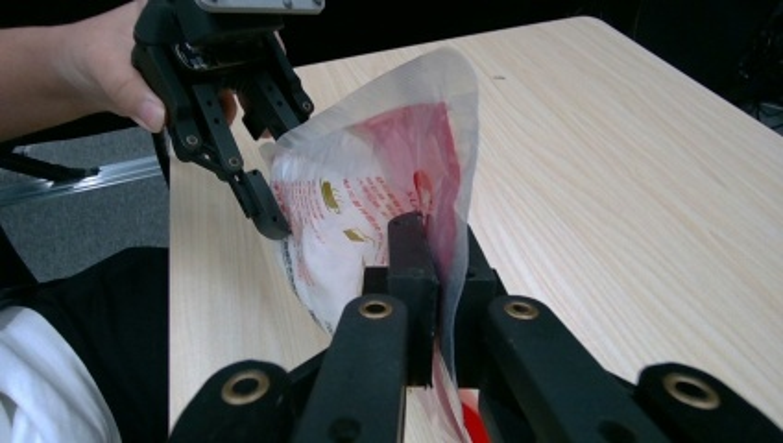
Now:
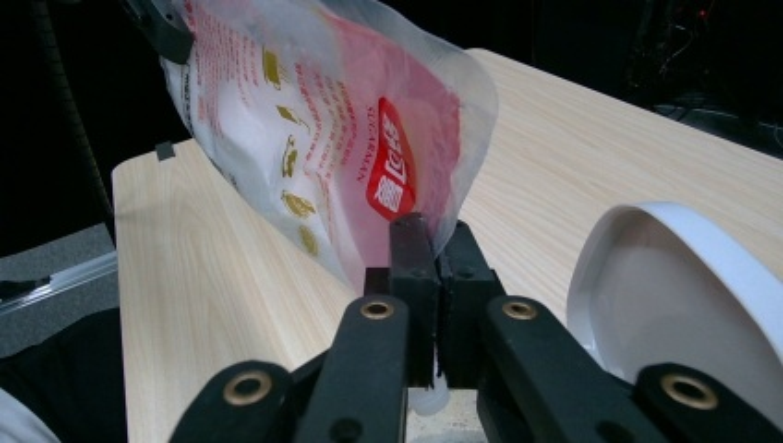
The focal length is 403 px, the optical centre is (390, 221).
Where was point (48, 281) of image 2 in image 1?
[97, 172]
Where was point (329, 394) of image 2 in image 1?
on the gripper
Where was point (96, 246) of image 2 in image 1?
[143, 146]
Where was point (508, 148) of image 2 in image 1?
[615, 164]
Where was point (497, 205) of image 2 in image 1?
[593, 239]
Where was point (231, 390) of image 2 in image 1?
on the gripper
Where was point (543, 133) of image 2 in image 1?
[660, 152]
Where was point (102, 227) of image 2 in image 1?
hidden
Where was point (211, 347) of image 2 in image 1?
[258, 345]
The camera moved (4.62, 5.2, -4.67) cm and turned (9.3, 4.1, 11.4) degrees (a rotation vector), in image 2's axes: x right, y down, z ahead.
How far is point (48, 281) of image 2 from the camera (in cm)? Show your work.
In image 1: (97, 172)
Lens distortion: small
Corrected for the turn = (97, 172) rotated by (-9.3, -4.1, -11.4) degrees = (51, 302)
Shift in y = 302 - 281 = 21 px
Pixels from centre = 302 - 221 = 81 px
Depth = (focal length · move down - pixels from centre · move ahead) / shift = (403 · 5.2 - 81 · (-4.67)) / 21 = (2095.6 - (-378.27)) / 21 = 2473.87 / 21 = 117.8 cm
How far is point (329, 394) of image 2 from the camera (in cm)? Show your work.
In image 1: it moves with the camera, so can't triangulate
Depth ≈ 5.2 cm
